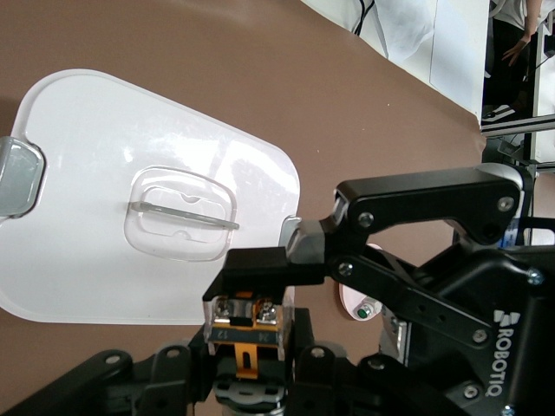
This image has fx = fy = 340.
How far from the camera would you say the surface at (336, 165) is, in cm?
About 74.5 cm from the camera.
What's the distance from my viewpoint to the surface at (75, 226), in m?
Estimated at 0.303 m.
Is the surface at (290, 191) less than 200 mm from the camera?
no
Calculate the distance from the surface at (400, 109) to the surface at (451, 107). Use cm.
Around 30.9 cm.
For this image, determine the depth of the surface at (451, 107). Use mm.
About 1088 mm from the camera.
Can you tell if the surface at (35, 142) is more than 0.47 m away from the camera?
no
